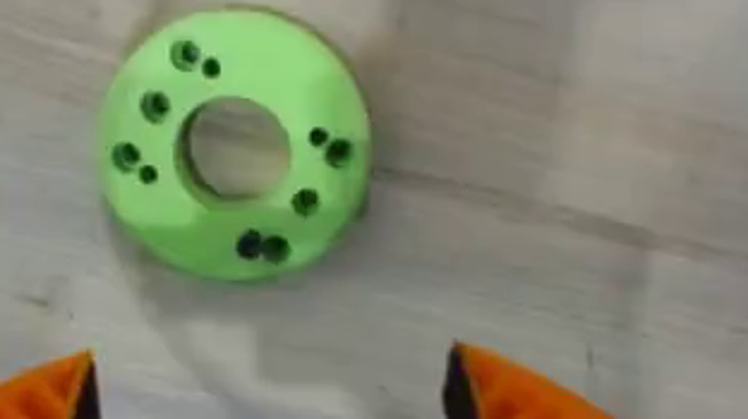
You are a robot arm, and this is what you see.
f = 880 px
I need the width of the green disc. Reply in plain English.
Something like 8.6 cm.
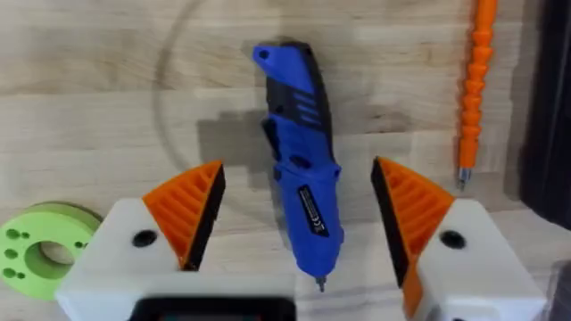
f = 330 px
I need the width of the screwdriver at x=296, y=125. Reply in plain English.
Something like 4.9 cm.
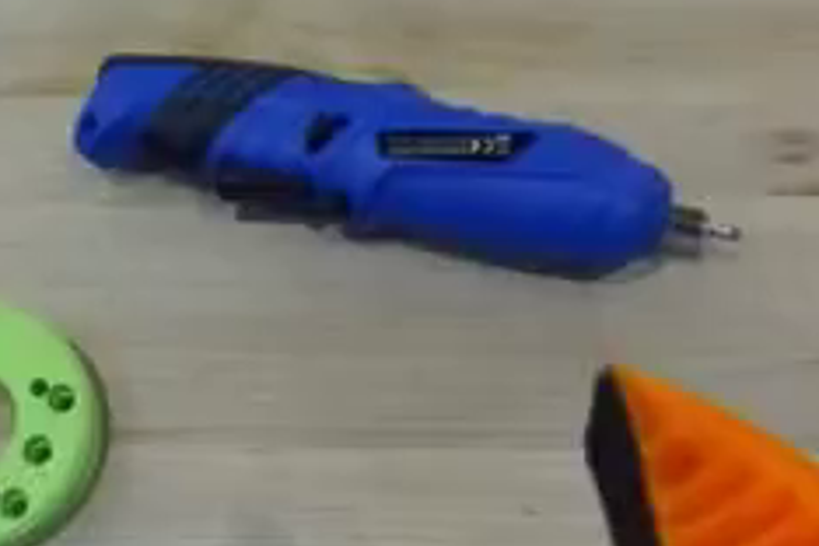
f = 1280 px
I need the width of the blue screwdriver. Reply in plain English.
Something like 4.8 cm.
